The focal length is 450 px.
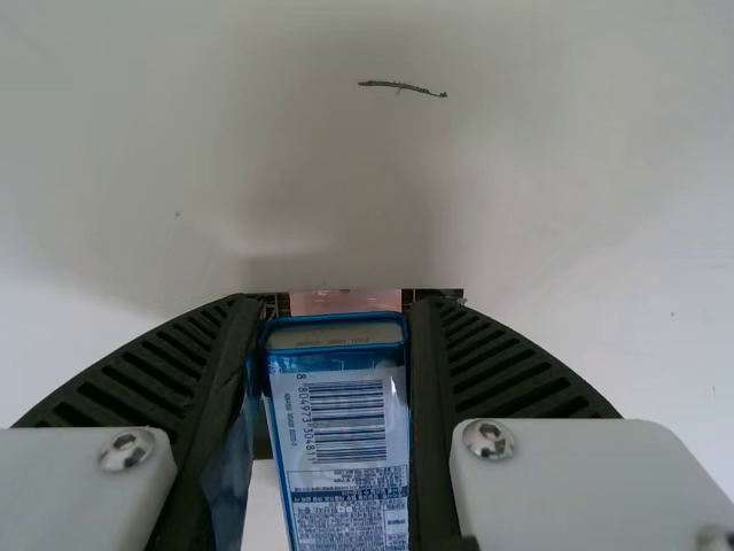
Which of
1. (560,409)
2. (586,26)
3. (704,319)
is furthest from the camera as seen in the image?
(704,319)

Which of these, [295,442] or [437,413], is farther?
[295,442]

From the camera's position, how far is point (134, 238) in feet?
0.388

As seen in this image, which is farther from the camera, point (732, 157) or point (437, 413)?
point (732, 157)

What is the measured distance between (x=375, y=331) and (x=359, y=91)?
5.9 centimetres

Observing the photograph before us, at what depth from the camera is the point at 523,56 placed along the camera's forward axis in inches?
4.22

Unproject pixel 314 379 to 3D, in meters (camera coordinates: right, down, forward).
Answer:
(-0.013, 0.027, 0.110)

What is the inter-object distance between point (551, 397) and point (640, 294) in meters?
0.068

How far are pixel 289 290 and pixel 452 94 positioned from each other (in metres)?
0.067

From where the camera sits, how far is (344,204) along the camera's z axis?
0.386ft

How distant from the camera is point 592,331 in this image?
0.134m

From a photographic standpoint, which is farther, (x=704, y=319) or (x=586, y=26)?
(x=704, y=319)

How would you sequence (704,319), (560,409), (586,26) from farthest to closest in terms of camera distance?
(704,319), (586,26), (560,409)

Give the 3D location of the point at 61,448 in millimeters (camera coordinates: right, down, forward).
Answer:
(-45, 26, 65)

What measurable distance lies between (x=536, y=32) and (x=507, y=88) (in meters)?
0.014

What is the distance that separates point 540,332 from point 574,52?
0.076 m

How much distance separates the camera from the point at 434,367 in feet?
0.300

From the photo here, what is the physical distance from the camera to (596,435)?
0.067 m

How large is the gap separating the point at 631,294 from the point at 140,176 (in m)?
0.140

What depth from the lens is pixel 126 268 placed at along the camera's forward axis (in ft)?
0.396

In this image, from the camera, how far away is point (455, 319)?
10.9cm

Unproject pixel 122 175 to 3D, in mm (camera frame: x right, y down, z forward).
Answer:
(-62, -24, 113)

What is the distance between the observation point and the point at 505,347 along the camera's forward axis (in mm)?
98
